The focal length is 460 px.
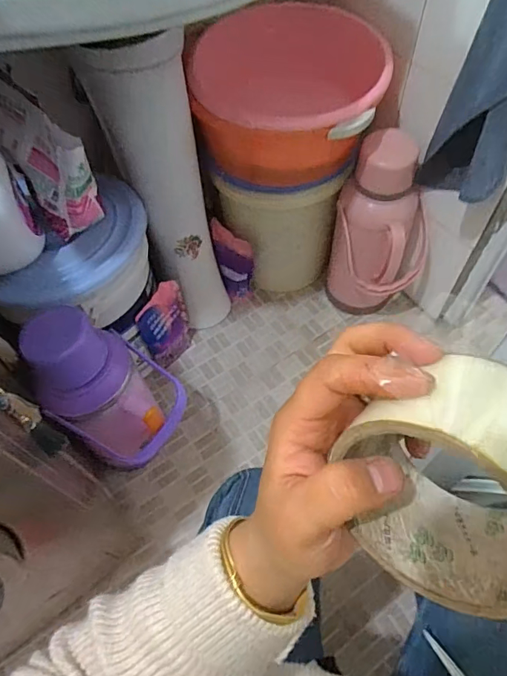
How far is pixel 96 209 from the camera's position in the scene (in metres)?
0.73

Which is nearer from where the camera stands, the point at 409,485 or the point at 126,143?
the point at 409,485

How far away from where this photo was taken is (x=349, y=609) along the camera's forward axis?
783 mm

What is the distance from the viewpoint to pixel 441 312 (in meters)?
1.04

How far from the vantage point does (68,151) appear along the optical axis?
0.61 meters

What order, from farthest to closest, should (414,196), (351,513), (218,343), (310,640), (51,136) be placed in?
(218,343)
(414,196)
(51,136)
(310,640)
(351,513)

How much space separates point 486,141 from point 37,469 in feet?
2.45

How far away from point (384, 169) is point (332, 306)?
38.4 centimetres

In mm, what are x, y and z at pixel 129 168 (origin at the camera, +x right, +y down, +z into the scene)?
(-215, -293, 789)

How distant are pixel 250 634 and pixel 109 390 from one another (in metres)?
0.54

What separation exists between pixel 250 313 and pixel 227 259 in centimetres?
14.5

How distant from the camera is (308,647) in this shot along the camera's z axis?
561mm

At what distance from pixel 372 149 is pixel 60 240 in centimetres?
53.7

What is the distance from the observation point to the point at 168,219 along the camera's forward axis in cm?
84.8

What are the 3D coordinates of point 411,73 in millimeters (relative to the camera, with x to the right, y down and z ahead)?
(267, -446, 771)

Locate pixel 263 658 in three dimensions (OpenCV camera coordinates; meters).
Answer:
(0.006, 0.183, 0.261)

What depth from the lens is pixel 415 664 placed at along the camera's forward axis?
0.45 meters

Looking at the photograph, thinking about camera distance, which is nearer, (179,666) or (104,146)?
(179,666)

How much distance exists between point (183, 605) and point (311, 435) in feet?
0.41

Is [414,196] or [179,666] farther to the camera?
[414,196]

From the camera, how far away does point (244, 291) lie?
43.09 inches

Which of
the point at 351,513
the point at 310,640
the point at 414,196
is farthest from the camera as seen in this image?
the point at 414,196

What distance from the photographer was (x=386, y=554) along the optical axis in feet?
0.67
